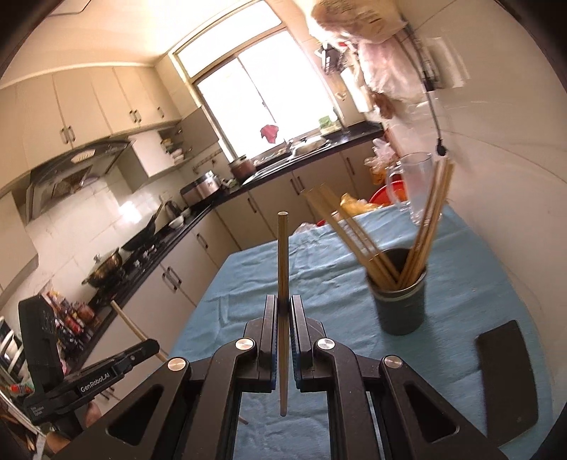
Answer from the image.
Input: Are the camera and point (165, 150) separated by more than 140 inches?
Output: no
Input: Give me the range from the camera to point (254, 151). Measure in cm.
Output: 203.8 centimetres.
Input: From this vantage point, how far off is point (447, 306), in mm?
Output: 241 millimetres from the camera.
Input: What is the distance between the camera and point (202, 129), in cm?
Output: Approximately 188.5 centimetres.
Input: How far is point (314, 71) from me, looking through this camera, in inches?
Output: 56.4 inches, roughly.
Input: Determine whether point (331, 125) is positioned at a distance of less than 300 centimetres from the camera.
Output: yes
